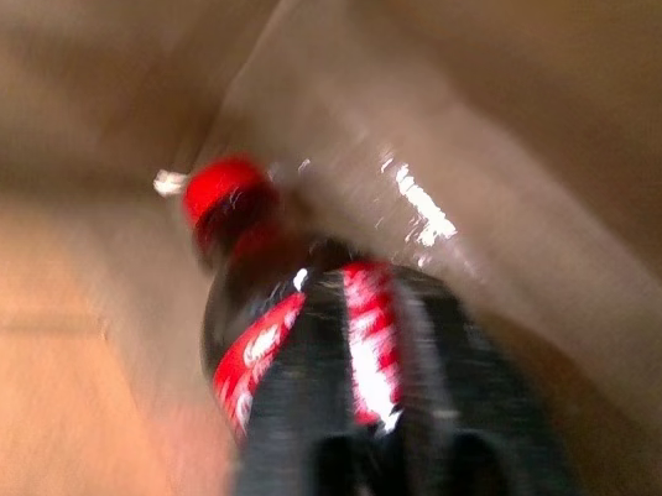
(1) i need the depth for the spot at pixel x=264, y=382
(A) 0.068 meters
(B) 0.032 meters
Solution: (A)
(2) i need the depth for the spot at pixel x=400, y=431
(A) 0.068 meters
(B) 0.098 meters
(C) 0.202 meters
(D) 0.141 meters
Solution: (A)
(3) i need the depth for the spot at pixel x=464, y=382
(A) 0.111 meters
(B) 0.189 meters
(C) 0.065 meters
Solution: (C)
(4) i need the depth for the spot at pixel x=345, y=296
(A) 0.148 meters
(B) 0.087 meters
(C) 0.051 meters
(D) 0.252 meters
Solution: (B)
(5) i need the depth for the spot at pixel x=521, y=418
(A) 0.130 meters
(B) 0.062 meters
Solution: (B)
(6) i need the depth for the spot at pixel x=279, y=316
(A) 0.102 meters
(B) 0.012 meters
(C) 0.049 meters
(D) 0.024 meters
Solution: (A)
